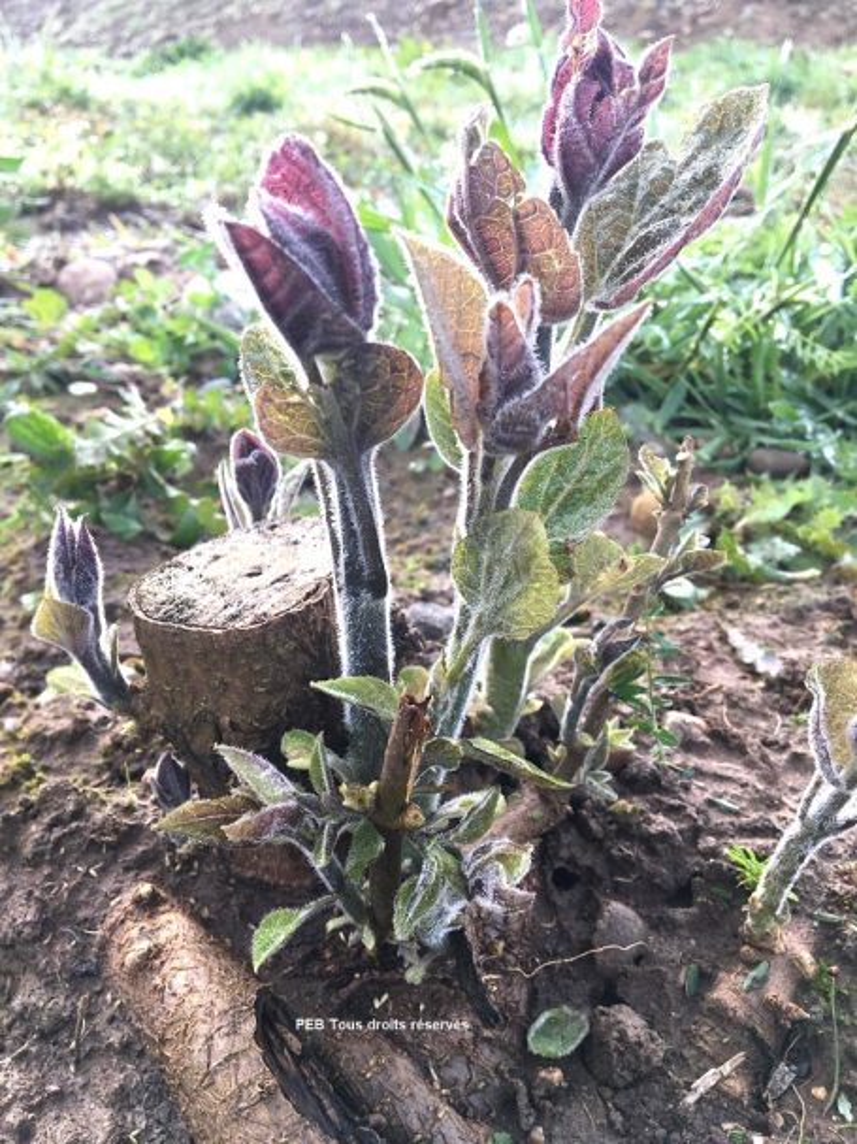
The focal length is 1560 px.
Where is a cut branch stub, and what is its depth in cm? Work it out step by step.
Position in the image: (238, 643)
Opposite edges: (191, 775), (283, 522)
Size in pixels = √((283 - 191)² + (775 - 522)²) = 269 px
Real size ≈ 8.3 cm
Distance = focal length · real size / size in pixels = 1560 · 8.3 / 269 = 48.1 cm
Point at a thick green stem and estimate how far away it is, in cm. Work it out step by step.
Position in the image: (358, 594)
Opposite edges: (351, 451), (370, 779)
Size in pixels = √((370 - 351)² + (779 - 451)²) = 329 px
Real size ≈ 9.2 cm
Distance = focal length · real size / size in pixels = 1560 · 9.2 / 329 = 43.6 cm
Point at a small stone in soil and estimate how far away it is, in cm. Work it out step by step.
Position in the image: (618, 935)
Opposite edges: (611, 979), (624, 905)
Size in pixels = √((624 - 611)² + (979 - 905)²) = 75 px
Real size ≈ 2.4 cm
Distance = focal length · real size / size in pixels = 1560 · 2.4 / 75 = 49.9 cm
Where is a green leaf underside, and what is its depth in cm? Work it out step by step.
Position in the image: (667, 198)
Opposite edges: (586, 294), (765, 89)
Size in pixels = √((765 - 586)² + (294 - 89)²) = 272 px
Real size ≈ 7.2 cm
Distance = focal length · real size / size in pixels = 1560 · 7.2 / 272 = 41.3 cm
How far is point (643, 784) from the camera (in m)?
0.561
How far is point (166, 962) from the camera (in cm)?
48.9
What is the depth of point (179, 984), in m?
0.482
